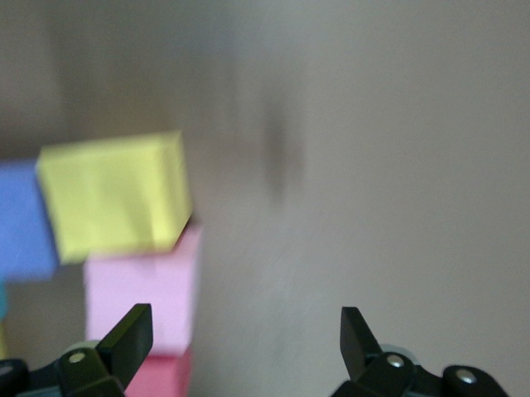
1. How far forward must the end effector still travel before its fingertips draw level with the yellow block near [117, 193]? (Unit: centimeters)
1.7 centimeters forward.
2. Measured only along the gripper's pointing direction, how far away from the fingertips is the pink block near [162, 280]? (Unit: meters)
That'd be 0.023 meters.
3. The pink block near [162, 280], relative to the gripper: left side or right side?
Easy: left.
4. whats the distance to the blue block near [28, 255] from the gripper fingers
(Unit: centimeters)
13.1 centimeters in a straight line.
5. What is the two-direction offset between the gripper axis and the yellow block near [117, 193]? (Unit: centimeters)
It's 7.2 centimeters to the left and 6.5 centimeters up in the gripper's frame.
